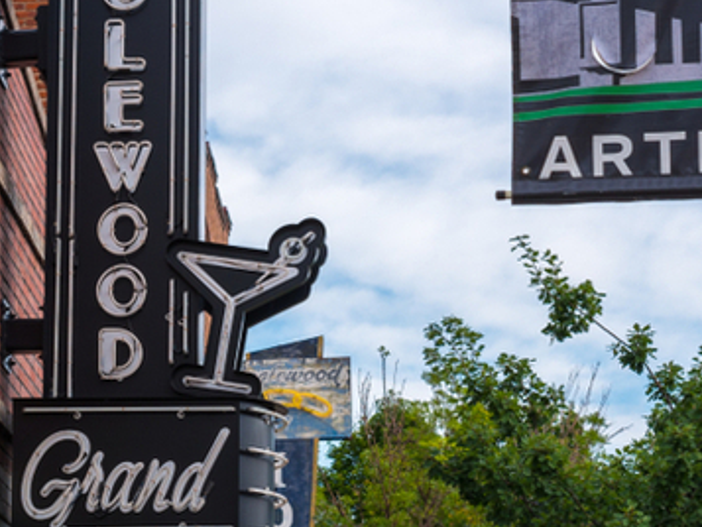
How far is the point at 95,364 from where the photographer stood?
12.1 m

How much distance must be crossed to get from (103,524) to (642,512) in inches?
264

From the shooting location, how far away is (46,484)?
12.1 metres

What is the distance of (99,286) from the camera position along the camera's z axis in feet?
39.9

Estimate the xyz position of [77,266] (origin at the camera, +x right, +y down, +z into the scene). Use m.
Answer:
(-1.72, 0.02, 12.22)

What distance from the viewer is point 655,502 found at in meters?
17.6

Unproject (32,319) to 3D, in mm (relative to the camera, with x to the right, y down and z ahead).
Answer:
(-2164, 383, 13187)

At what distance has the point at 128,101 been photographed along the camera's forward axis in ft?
40.5

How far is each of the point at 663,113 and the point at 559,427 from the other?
1593 centimetres

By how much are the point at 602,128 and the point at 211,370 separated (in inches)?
282

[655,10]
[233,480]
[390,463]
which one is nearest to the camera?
[655,10]

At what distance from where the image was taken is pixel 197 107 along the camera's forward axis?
1232cm

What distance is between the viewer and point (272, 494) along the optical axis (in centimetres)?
1221

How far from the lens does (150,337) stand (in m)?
12.1

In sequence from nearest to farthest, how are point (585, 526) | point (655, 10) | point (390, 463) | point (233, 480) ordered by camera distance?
point (655, 10) → point (233, 480) → point (585, 526) → point (390, 463)

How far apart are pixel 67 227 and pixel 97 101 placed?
2.72ft

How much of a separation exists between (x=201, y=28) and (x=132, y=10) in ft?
1.55

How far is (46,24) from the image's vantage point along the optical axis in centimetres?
1262

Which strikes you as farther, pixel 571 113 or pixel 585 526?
pixel 585 526

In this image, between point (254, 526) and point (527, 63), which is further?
point (254, 526)

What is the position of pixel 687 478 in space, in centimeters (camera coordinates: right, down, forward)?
(292, 188, 1742)

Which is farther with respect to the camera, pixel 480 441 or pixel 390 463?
pixel 390 463

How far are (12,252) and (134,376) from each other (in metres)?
1.88
